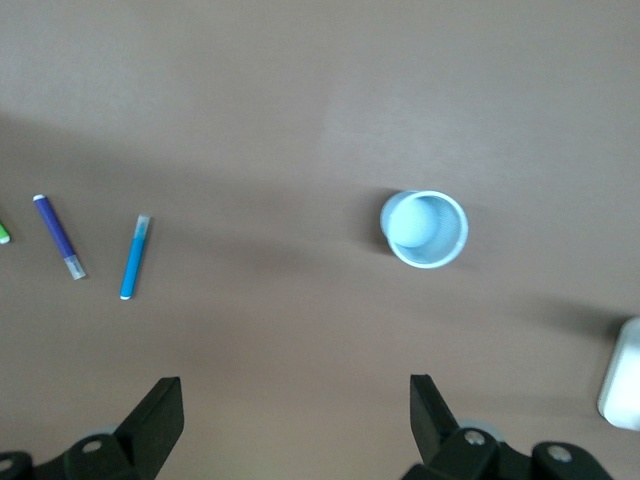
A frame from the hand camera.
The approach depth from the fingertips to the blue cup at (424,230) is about 374 mm.
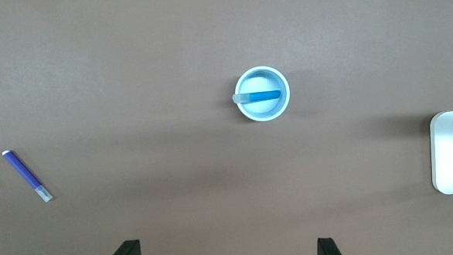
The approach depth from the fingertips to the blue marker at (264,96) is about 397 mm.
